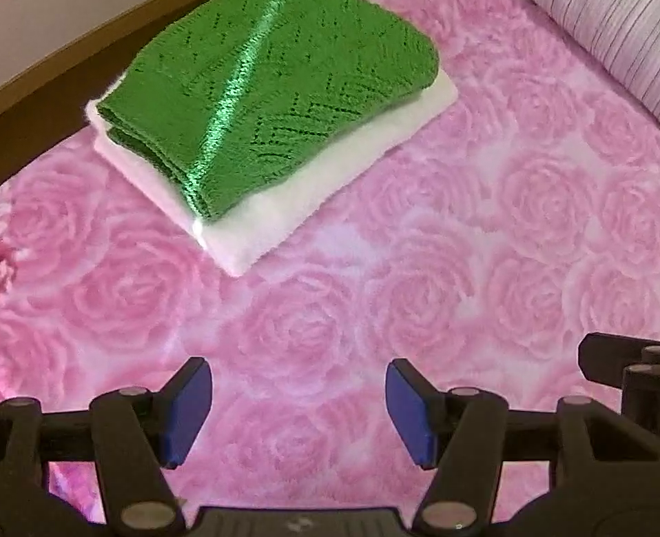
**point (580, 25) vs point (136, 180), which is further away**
point (580, 25)

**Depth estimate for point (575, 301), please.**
44.8 cm

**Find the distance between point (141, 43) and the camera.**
121.4 cm

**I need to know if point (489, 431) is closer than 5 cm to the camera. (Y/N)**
N

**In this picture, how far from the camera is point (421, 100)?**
49.8 cm

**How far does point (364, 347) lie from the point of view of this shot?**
40.4 cm

